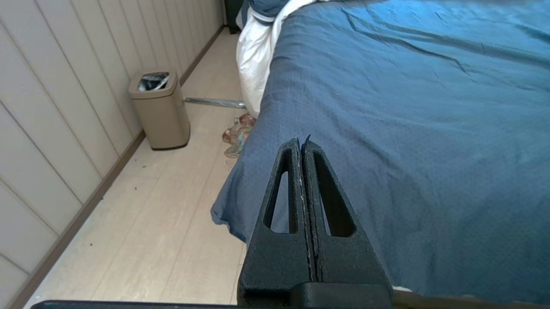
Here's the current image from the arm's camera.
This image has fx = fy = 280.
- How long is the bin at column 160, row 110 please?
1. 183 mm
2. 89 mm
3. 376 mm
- 3
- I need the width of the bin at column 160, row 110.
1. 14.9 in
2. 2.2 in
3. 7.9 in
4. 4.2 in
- 3
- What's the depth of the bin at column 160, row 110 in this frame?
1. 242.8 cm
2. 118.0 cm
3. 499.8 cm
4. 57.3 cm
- 2
